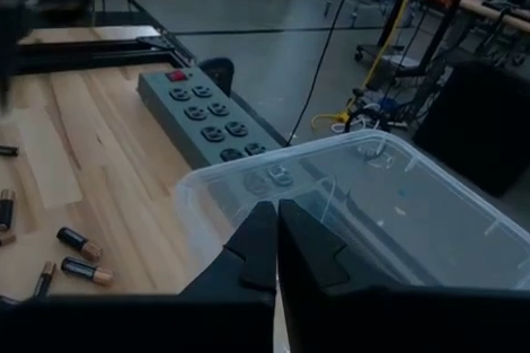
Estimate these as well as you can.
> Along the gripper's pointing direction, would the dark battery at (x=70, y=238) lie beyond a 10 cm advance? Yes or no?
Yes.
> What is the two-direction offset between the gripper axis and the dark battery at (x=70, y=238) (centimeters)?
Jog 17.3 cm to the left and 15.4 cm down.
